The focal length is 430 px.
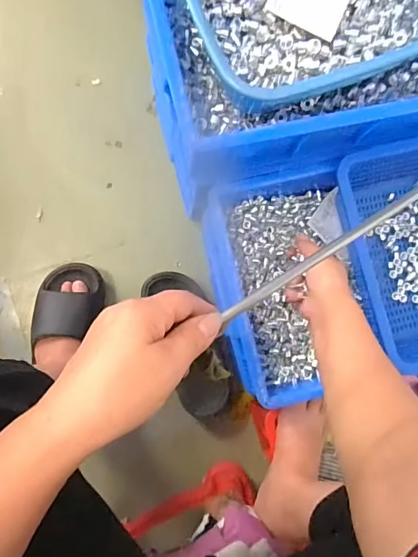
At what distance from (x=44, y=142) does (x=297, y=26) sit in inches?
18.89

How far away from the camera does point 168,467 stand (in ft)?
2.516

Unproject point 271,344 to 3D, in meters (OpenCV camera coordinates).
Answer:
(0.088, 0.095, 0.614)

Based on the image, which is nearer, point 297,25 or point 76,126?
point 297,25

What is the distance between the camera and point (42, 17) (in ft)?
2.675

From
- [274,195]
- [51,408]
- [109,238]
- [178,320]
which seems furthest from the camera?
[109,238]

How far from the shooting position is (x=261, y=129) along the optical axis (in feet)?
1.644

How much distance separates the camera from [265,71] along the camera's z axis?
1.765 feet

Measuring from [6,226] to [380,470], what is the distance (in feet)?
2.282

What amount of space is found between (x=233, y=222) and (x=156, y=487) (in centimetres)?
49.1

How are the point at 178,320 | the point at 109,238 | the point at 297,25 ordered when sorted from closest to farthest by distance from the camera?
the point at 178,320
the point at 297,25
the point at 109,238

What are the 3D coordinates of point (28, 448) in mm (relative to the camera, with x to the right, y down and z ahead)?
(-95, 90, 221)

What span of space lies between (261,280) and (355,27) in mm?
341

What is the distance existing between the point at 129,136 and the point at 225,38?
0.311 m

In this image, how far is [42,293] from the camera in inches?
27.15

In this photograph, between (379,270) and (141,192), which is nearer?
(379,270)

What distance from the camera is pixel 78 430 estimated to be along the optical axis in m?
0.221

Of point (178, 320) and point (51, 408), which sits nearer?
point (51, 408)

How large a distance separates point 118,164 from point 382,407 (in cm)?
62.0

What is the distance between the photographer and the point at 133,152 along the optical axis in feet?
2.633

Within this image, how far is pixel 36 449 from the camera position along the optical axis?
0.219 meters

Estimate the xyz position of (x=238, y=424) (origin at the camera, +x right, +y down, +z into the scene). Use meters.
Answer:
(0.050, 0.259, 0.758)

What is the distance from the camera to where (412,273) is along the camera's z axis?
0.690 m
